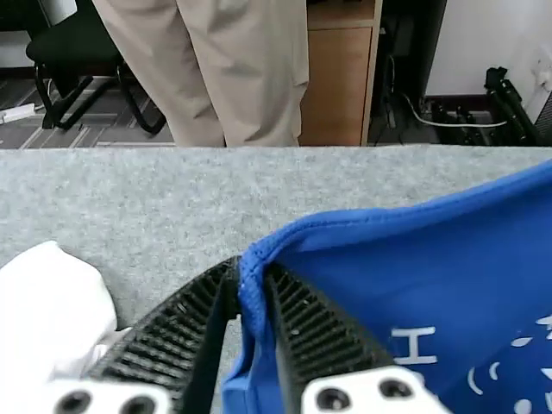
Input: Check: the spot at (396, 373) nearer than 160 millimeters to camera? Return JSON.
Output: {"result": true}
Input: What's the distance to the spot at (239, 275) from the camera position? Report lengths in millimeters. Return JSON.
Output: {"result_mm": 121}
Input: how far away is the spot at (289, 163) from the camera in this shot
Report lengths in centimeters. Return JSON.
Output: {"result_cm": 40.3}
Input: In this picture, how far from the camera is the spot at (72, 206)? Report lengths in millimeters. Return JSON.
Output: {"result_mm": 394}
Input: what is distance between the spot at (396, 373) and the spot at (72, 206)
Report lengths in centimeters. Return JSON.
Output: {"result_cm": 38.6}
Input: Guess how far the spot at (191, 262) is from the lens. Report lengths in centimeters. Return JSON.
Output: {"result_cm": 32.8}
